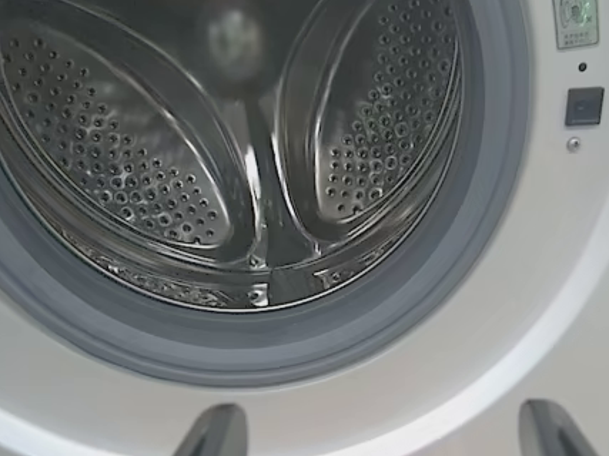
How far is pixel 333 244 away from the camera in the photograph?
41.5cm

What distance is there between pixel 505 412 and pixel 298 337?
0.137m

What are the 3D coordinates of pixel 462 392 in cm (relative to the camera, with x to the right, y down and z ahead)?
(10.0, 10.5, 42.4)

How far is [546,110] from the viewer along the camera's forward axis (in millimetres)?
363

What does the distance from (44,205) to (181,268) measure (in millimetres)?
82

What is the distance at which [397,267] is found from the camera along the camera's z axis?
403mm

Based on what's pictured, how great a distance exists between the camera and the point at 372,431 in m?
0.432

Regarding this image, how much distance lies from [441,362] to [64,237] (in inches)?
9.03

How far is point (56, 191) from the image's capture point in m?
0.401

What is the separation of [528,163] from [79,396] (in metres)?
0.286

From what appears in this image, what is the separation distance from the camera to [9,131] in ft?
1.255

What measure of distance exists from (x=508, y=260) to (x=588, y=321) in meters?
0.061

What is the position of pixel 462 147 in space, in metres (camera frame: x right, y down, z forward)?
(0.087, -0.043, 0.378)

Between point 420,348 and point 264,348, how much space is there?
0.094 m

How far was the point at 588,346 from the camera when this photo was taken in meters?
0.402

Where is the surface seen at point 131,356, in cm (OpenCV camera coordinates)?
(-9.6, 7.5, 40.0)

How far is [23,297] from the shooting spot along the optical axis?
0.377 metres

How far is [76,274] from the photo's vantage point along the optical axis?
0.399 meters
